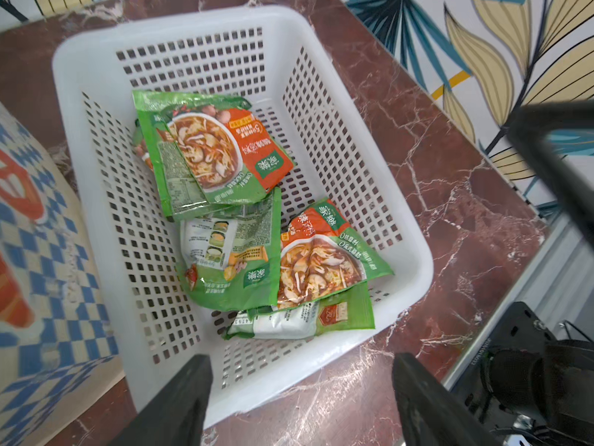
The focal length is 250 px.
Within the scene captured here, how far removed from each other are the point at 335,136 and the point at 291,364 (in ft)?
0.76

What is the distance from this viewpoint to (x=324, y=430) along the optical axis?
27.5cm

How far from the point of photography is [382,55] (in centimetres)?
45.8

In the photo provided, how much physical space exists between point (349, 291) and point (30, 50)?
518mm

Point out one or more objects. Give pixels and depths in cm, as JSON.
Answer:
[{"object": "white basket", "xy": [185, 23], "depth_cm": 27.3}, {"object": "red-and-green packet", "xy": [324, 254], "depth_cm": 27.6}]

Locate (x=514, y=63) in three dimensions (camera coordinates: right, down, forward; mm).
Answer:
(339, -233, 381)

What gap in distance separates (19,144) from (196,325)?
20.0cm

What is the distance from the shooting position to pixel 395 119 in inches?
16.53

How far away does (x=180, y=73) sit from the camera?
30.6 cm

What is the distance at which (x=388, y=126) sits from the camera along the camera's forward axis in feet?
1.36

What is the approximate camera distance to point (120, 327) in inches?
7.15

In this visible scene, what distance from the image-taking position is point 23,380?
10.9 cm

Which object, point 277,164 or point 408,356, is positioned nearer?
point 408,356

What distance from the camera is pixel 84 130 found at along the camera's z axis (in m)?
0.22

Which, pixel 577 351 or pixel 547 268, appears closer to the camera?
pixel 577 351

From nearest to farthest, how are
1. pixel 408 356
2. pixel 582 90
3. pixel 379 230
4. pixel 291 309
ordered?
pixel 408 356 < pixel 291 309 < pixel 379 230 < pixel 582 90

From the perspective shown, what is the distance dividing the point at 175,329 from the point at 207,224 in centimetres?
11.1

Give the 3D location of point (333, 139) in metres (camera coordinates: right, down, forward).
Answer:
(0.045, -0.095, 0.304)
